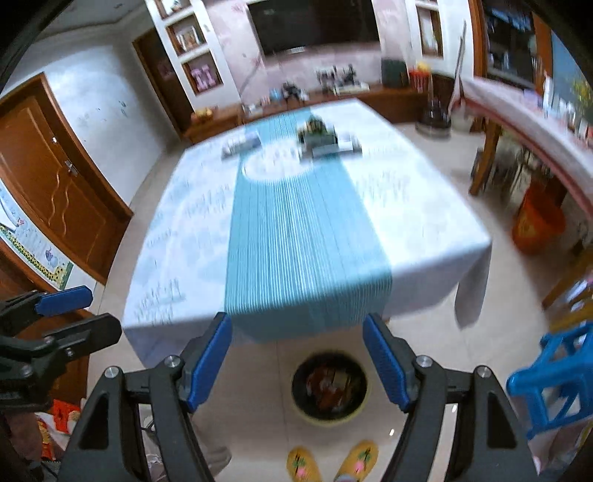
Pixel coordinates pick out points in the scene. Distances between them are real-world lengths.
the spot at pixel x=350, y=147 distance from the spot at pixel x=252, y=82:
74.6 inches
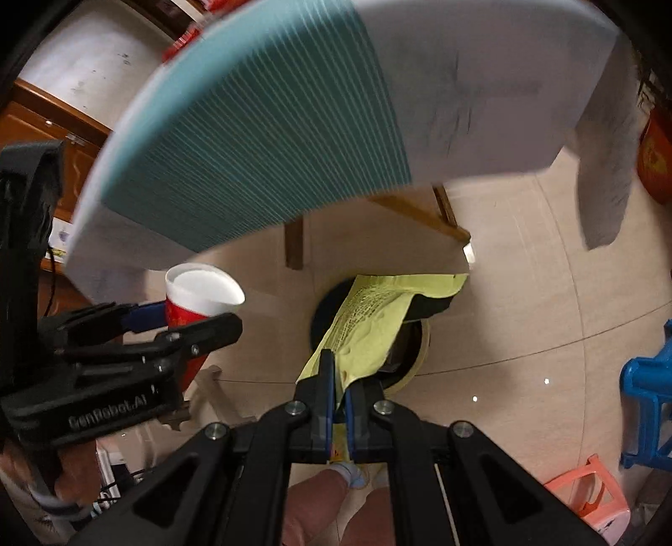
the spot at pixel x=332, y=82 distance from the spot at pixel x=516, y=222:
27.8 inches
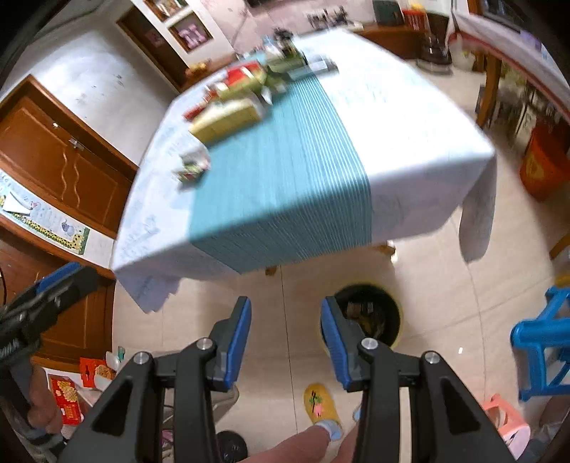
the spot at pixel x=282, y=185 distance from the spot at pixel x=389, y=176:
4.6 inches
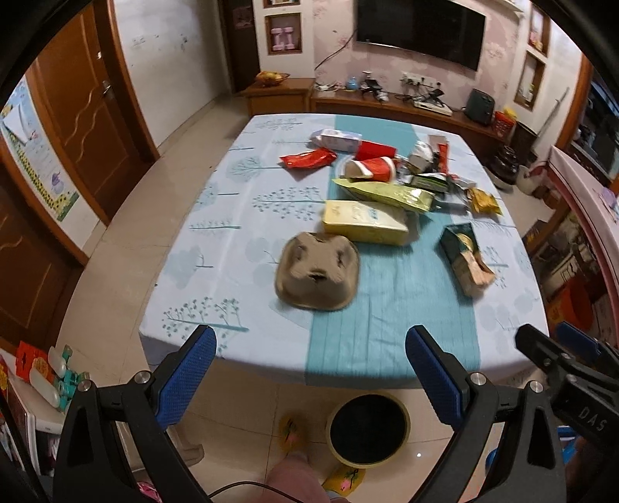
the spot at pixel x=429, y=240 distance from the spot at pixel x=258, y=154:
15.3 inches
